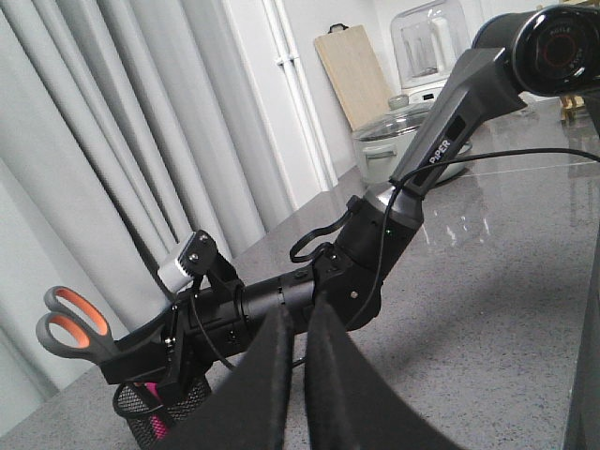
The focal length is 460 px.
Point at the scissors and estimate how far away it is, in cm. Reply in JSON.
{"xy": [97, 347], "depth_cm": 40.4}
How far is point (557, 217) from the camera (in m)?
0.695
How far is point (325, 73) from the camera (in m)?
1.229
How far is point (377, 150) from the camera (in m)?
0.941
